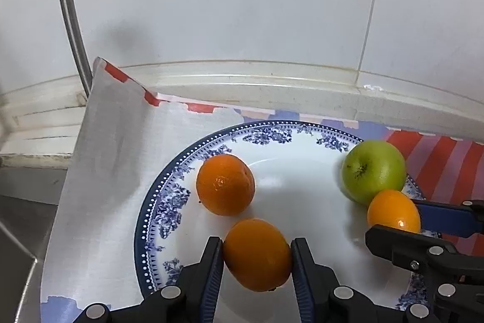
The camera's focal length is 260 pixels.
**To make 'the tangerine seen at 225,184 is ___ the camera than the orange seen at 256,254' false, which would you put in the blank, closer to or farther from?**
Closer to

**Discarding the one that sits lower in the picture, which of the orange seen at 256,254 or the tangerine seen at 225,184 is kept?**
The tangerine

